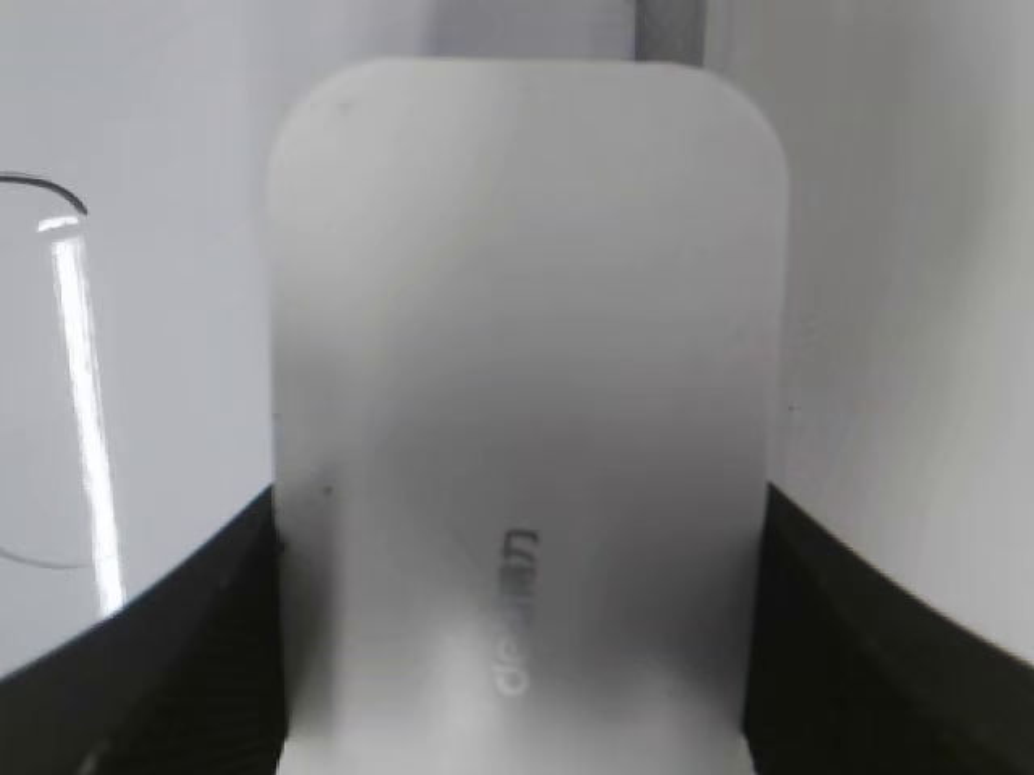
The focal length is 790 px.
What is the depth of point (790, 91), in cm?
16.6
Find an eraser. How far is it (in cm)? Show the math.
Pixel: (517, 354)
Endpoints: (277, 416), (768, 416)
Apparent span = 768 - 277 = 491 px
Actual span: about 6.0 cm
Depth = focal length * actual span / apparent span = 790 * 6.0 / 491 = 9.7 cm
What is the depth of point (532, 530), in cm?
10.0
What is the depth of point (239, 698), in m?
0.085
